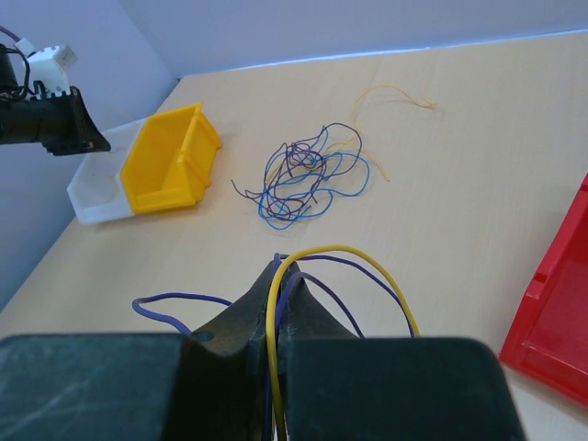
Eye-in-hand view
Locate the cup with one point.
No cup in view

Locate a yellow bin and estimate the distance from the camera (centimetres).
column 164, row 164, 65.2cm

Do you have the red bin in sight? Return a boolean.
True

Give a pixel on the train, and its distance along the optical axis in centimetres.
Not visible

